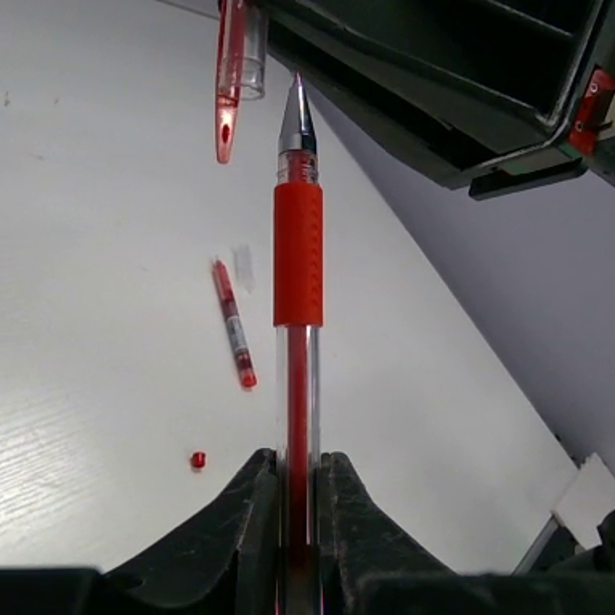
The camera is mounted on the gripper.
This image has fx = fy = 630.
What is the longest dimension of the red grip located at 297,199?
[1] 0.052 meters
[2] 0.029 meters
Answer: [2] 0.029 meters
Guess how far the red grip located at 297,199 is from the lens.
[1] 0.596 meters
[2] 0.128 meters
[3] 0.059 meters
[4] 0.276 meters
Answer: [2] 0.128 meters
